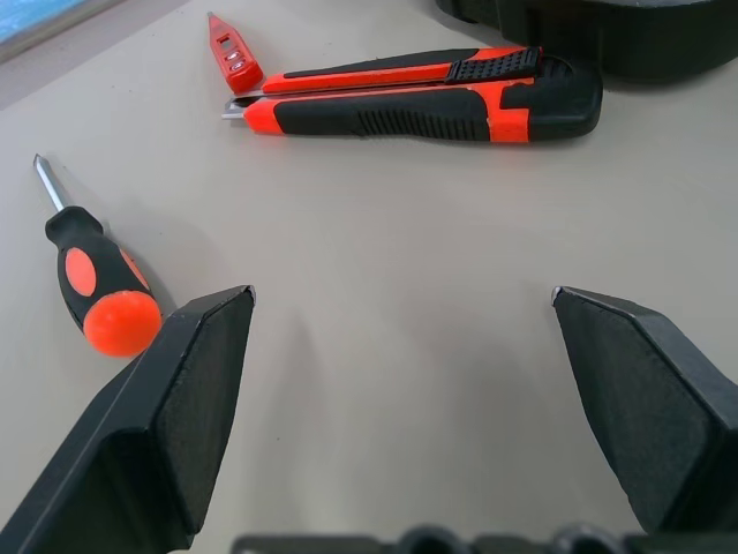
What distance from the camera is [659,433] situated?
0.066 m

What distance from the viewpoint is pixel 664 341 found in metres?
0.069

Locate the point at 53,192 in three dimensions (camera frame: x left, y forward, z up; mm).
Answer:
(138, 199, 39)

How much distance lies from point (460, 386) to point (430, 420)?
1.1 centimetres

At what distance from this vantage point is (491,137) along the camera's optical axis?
0.146m

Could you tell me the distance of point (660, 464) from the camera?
66 millimetres

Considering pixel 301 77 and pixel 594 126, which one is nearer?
pixel 594 126

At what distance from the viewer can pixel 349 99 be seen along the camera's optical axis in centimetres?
16.5

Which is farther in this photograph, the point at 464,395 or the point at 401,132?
the point at 401,132

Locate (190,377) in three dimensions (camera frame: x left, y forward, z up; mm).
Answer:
(26, 67, -14)

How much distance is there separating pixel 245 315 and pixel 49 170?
17.9cm

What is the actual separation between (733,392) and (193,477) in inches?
3.02

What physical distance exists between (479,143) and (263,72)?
0.385 feet

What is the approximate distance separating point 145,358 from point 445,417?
0.217 feet

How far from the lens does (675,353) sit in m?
0.066

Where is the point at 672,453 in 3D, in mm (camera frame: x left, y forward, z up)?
(-43, 63, -24)

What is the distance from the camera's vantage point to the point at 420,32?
190 millimetres

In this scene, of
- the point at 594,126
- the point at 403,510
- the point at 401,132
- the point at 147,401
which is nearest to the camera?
the point at 147,401

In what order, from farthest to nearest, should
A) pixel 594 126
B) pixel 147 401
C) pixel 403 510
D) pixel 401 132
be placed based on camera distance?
pixel 401 132 → pixel 594 126 → pixel 403 510 → pixel 147 401

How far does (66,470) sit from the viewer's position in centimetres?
5.5

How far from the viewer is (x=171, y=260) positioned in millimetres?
163

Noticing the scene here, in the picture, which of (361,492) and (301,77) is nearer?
(361,492)

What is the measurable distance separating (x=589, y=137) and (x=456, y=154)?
41 mm
